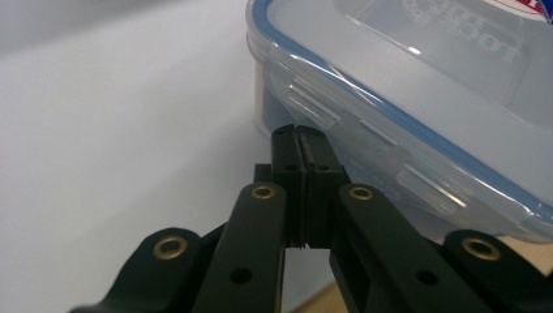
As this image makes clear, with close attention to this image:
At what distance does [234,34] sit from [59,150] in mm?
117

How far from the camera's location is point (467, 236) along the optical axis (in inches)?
2.54

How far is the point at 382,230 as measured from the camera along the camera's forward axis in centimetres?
6.4

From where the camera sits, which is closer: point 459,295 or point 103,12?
point 459,295

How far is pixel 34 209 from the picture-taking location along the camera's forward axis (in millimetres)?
123

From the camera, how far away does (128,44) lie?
168mm

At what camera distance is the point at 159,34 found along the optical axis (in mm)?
173

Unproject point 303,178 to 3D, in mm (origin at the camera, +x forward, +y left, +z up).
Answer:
(86, -8, -6)

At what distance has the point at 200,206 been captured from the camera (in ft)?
0.430

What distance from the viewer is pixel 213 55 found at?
171 millimetres

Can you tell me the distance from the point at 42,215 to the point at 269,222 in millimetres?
115

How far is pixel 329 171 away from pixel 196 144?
0.083m

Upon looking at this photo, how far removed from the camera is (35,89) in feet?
0.487

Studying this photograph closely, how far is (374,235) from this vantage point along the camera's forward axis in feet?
0.205

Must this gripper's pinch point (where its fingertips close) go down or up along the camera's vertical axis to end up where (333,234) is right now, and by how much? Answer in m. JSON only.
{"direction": "down", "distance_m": 0.027}

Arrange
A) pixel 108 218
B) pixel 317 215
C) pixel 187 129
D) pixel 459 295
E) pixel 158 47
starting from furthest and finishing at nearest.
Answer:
pixel 158 47 → pixel 187 129 → pixel 108 218 → pixel 317 215 → pixel 459 295

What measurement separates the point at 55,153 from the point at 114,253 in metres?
0.059

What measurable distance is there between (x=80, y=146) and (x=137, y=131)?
1.07 inches

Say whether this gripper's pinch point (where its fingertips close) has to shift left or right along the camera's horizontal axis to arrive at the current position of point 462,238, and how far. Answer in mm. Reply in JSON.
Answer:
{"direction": "right", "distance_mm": 38}

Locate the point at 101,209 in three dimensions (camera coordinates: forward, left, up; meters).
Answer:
(0.126, 0.079, -0.024)

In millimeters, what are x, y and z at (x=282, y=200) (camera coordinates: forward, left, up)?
(76, -2, -12)

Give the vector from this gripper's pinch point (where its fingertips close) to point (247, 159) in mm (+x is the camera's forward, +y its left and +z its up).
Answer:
(36, 20, -6)

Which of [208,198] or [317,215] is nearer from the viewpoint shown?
[317,215]

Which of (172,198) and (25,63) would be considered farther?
(25,63)

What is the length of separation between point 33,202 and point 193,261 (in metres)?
0.112

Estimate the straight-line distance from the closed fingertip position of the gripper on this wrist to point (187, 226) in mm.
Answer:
60

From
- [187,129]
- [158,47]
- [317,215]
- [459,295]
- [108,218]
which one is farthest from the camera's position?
[158,47]
